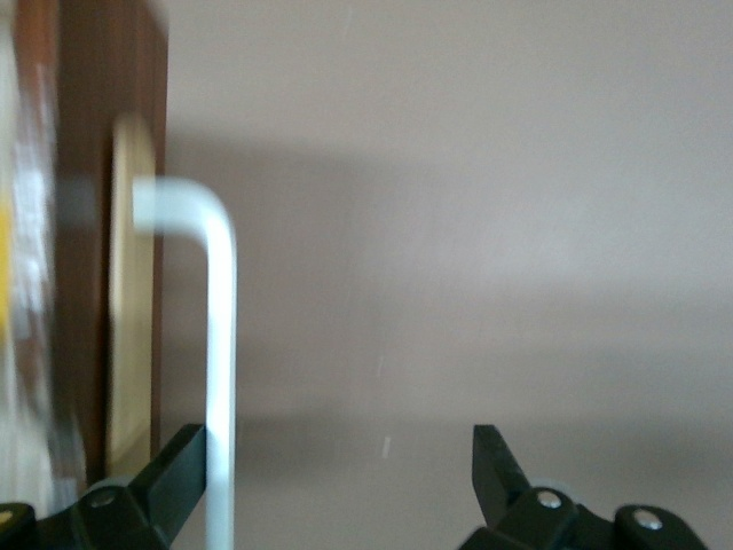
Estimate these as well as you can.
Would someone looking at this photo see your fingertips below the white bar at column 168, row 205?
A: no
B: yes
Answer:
B: yes
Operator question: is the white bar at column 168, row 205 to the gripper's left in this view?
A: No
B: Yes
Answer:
B: Yes
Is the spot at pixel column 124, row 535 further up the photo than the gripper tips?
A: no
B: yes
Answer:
A: no
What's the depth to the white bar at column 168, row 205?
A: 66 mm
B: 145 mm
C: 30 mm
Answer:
B: 145 mm
